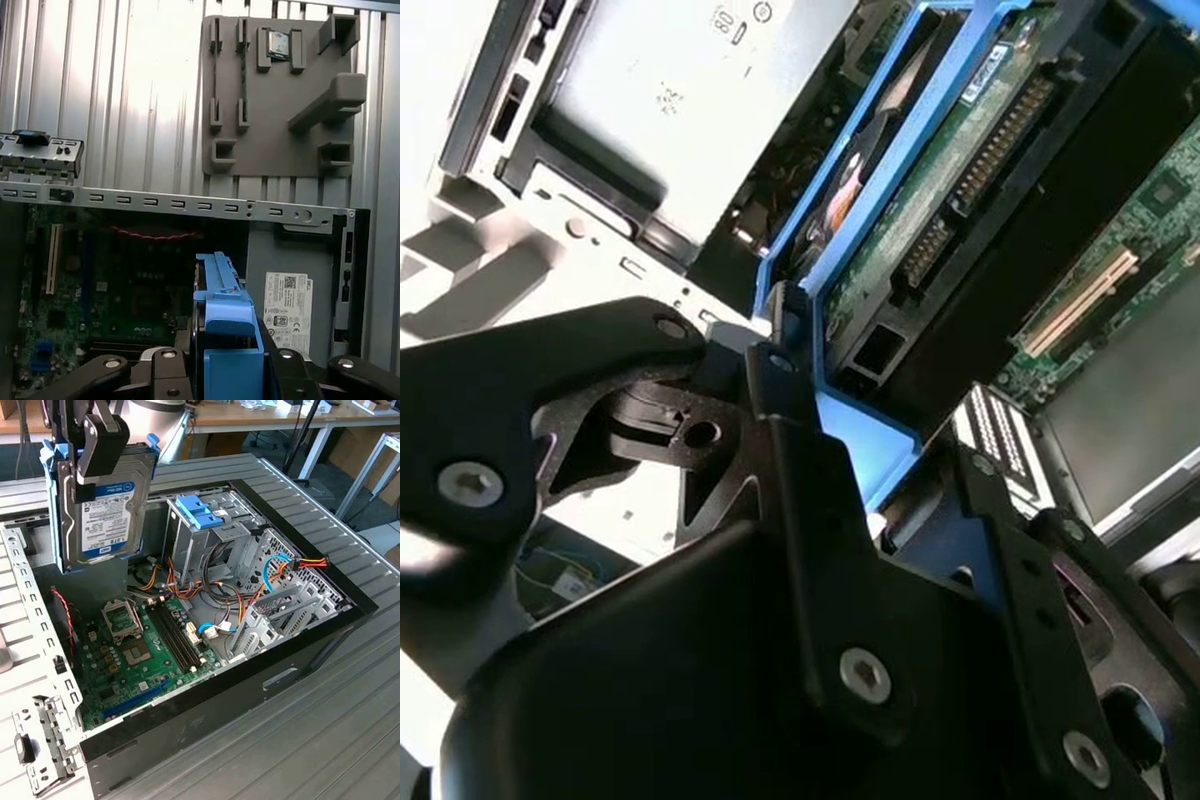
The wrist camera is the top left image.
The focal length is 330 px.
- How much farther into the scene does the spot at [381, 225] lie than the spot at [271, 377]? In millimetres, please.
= 352
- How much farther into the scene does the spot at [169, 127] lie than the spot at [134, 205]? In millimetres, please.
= 178
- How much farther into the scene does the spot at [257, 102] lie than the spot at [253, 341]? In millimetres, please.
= 326
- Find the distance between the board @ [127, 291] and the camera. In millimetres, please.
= 414
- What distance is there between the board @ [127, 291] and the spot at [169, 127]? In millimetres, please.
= 222
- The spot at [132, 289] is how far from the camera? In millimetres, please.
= 415
